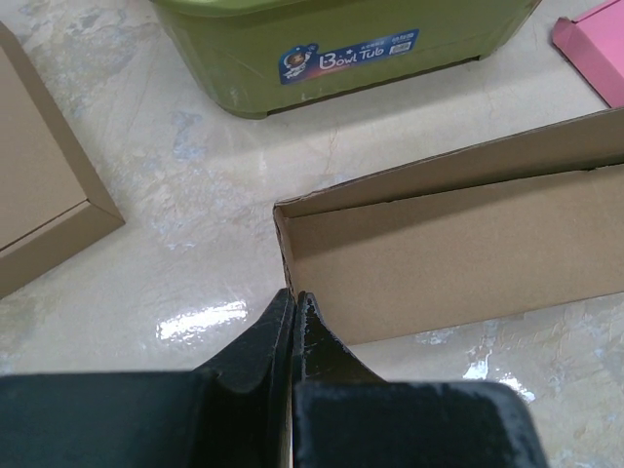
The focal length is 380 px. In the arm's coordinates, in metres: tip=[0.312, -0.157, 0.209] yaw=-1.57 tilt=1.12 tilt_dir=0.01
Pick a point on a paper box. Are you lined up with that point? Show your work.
Paper box: at (590, 39)
Where the gripper would land, going straight down: (307, 325)
Gap right in the picture ≈ 0.286 m
Gap up in the picture ≈ 0.282 m
Picture right, in the arm's axes = (cos(yaw), sin(yaw)) = (cos(-1.57), sin(-1.57)) = (0.001, -1.000)
Picture up, in the arm's axes = (-sin(yaw), cos(yaw)) = (1.000, 0.001)
Move = gap right × picture right + gap up × picture up = 0.286 × (0.001, -1.000) + 0.282 × (1.000, 0.001) = (0.282, -0.286) m
New position = tip + move = (0.312, -0.157) + (0.282, -0.286) = (0.594, -0.443) m
Length of the move = √(0.282² + (-0.286)²) = 0.402 m
Lined up (within 0.02 m)? 0.402 ≥ 0.02, so no
